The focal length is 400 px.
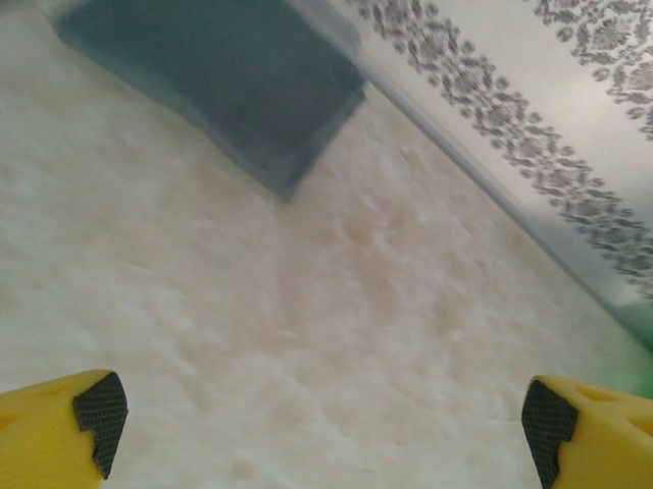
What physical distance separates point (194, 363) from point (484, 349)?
1.032 feet

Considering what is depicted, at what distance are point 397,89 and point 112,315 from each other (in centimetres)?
43.2

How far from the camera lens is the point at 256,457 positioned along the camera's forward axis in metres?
0.290

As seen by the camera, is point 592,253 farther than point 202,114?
Yes

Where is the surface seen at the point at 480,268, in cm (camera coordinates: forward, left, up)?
(48.8, -19.5, -2.5)

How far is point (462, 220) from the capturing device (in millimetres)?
503

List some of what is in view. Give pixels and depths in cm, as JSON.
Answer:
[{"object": "t-shirt", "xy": [223, 71], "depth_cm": 38.8}]

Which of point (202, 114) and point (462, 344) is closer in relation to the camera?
point (202, 114)

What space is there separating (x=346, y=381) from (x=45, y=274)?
24.2 centimetres

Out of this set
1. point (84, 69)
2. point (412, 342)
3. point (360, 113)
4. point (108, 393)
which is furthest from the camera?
point (360, 113)

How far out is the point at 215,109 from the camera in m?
0.371

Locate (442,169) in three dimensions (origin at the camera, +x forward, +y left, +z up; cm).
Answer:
(51.9, -15.9, 10.2)

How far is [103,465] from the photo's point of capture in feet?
0.288

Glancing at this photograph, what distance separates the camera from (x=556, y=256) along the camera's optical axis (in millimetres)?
584

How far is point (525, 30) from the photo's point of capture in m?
0.422

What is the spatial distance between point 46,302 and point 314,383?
20.4cm

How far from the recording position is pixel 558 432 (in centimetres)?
8.1

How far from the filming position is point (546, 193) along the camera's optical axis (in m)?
0.541
